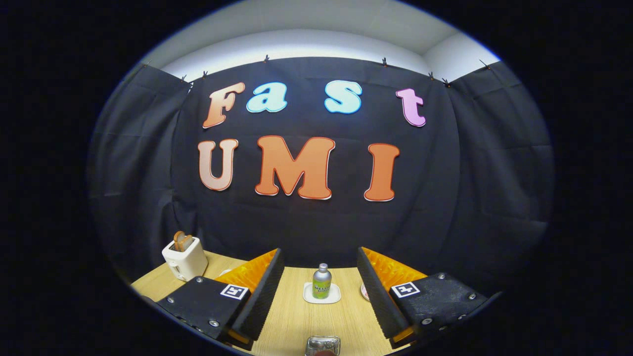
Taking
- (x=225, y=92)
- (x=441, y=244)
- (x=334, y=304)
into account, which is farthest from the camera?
(x=441, y=244)

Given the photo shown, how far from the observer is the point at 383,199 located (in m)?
0.76

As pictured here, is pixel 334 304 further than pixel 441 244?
No

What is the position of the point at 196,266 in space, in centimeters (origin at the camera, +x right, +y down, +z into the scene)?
(-49.2, 37.4, 41.4)

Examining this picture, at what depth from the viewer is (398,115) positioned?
2.366 ft

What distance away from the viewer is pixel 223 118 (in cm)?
73.6

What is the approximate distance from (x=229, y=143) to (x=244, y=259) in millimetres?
769

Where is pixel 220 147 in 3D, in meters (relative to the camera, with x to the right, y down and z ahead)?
(-0.549, -0.236, 0.745)

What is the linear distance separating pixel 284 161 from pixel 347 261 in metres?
0.69

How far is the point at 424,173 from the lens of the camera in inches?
29.45

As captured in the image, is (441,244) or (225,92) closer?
(225,92)

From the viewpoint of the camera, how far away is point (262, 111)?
0.73 metres

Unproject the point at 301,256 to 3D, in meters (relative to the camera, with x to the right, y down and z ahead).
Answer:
(-0.102, 0.444, 0.785)

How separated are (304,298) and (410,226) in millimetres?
681

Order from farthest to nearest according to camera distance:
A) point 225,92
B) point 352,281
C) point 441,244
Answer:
point 441,244 > point 225,92 > point 352,281

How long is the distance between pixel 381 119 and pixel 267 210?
779 mm

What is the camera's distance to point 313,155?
0.74 m

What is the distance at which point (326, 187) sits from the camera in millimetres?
754

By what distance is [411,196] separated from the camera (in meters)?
0.76

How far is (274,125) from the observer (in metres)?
0.74

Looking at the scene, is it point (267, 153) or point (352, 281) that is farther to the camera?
point (267, 153)

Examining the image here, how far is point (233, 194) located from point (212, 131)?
0.45m

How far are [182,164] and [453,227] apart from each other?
1768 millimetres
